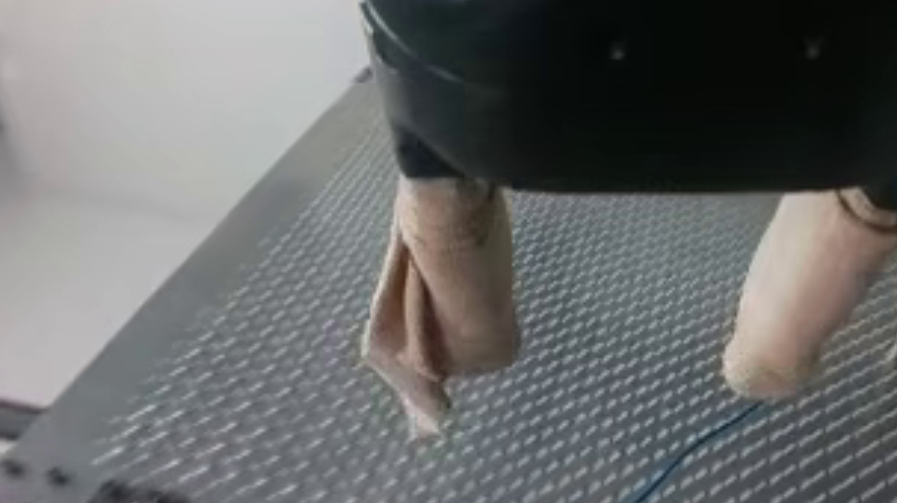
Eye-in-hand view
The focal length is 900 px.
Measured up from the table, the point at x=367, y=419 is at 0 millimetres.
